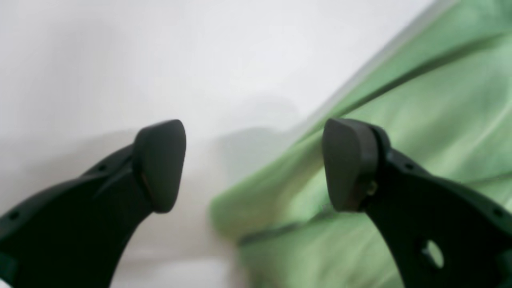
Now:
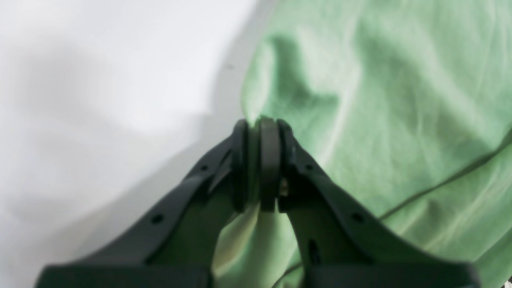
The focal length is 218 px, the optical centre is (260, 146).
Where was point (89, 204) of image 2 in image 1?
[270, 34]
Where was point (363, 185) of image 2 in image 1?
out of view
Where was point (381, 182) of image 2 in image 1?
out of view
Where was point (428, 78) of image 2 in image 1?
out of view
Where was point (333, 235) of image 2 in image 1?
on the gripper
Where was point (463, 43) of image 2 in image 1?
out of view
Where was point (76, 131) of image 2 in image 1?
out of view
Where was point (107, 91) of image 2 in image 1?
out of view
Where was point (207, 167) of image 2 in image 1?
on the gripper
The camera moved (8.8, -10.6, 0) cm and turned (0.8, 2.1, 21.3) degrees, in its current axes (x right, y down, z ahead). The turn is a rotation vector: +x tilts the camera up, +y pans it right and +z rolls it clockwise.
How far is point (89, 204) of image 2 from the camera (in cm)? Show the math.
In image 1: (270, 34)
Lens distortion: small
With the camera's turn undone = (270, 34) rotated by (-0.8, -2.1, -21.3) degrees = (222, 43)
Parallax in y = 43 - 204 = -161 px
Pixels from centre = 43 - 146 = -103 px
Depth = (focal length · move down - pixels from centre · move ahead) / parallax = (218 · (-10.6) - (-103) · 0) / (-161) = (-2310.8 - 0) / (-161) = -2310.8 / (-161) = 14.4 cm
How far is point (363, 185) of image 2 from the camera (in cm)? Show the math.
In image 1: out of view, so can't triangulate
Depth by eye ≈ 12.6 cm
